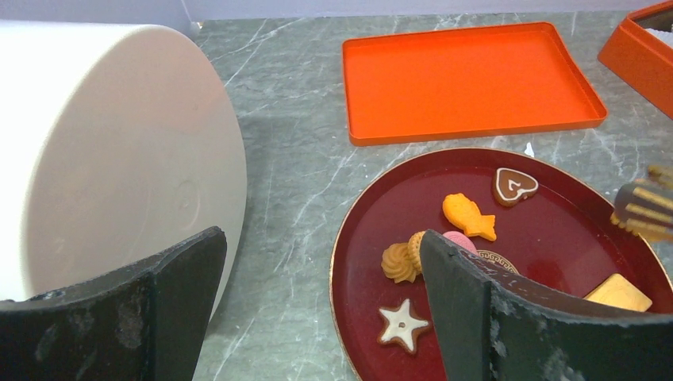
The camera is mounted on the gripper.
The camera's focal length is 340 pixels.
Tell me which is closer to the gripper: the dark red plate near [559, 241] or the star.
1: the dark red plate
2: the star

2

